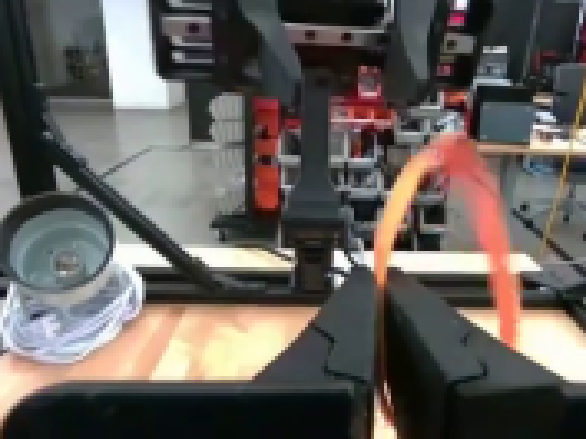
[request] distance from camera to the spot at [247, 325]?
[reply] around 0.61m
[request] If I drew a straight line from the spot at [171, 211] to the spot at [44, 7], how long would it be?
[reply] around 3.48m
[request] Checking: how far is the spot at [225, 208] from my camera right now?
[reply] around 2.99m
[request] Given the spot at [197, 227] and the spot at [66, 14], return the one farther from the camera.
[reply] the spot at [66, 14]
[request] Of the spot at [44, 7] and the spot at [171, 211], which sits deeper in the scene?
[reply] the spot at [44, 7]
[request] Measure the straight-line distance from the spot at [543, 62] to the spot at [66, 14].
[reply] around 5.12m
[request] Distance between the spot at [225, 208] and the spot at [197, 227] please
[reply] around 0.22m
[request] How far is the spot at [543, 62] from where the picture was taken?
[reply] around 4.51m
